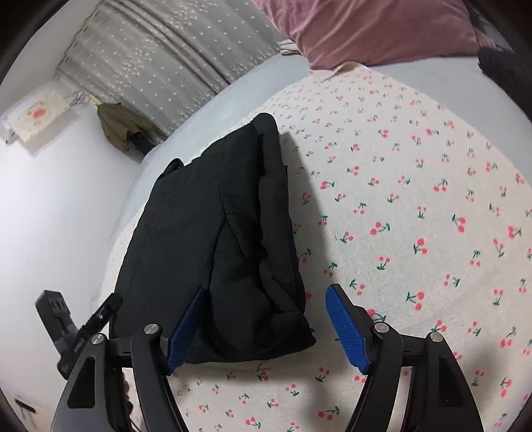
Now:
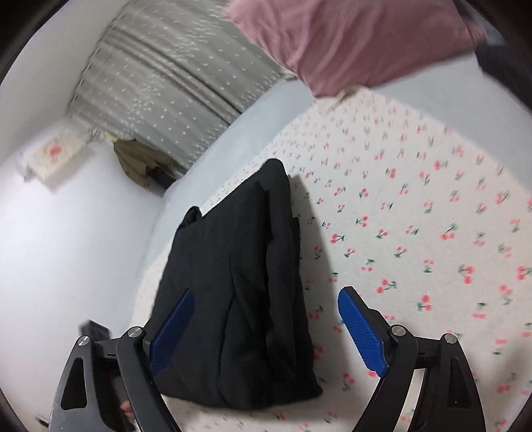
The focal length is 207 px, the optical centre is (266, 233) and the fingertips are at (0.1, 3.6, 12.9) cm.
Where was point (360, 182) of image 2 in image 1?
[351, 139]
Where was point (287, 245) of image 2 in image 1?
[281, 179]
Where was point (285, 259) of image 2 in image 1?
[280, 191]
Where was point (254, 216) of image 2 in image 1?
[245, 152]
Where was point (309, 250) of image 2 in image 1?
[297, 196]
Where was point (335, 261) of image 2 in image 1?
[325, 205]
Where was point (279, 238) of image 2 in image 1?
[273, 172]
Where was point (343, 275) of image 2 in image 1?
[334, 218]
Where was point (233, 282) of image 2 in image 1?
[224, 207]
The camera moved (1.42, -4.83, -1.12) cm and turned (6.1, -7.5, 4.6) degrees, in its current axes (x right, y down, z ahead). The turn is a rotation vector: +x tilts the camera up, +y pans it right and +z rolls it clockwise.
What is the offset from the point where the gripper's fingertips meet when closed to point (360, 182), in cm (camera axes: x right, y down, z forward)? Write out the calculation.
Match in image 1: (351, 139)
Lens distortion: too large to triangulate
Estimated depth ≈ 26.5 cm
Right of the camera ≈ 13.2 cm
Down from the camera ≈ -7.2 cm
Offset = (right, down, depth) - fingertips = (13.2, -7.2, 26.5) - (0.1, 3.6, 12.9) = (13.1, -10.8, 13.6) cm
If I closed now, would that point be between the fingertips? no
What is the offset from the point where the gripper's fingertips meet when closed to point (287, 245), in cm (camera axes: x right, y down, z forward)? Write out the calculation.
Match in image 1: (281, 179)
Lens distortion: small
With the camera's turn undone = (281, 179) rotated by (-6.1, 7.5, -4.6) degrees = (304, 199)
Disparity in y = 199 - 245 = -46 px
Pixels from centre = 199 - 233 = -34 px
Depth = (focal length · move down - pixels from centre · move ahead) / disparity = (207 · (-4.83) - (-34) · (-1.12)) / (-46) = (-999.81 - 38.08) / (-46) = -1037.89 / (-46) = 22.6 cm
Right of the camera = (x - centre x) · depth / focal length = (287 - 266) · 22.6 / 207 = 2.3 cm
Down from the camera = (y - centre y) · depth / focal length = (245 - 233) · 22.6 / 207 = 1.3 cm
Offset = (right, down, depth) - fingertips = (2.3, 1.3, 22.6) - (0.1, 3.6, 12.9) = (2.2, -2.3, 9.7) cm
If I closed now, would that point be between the fingertips? no
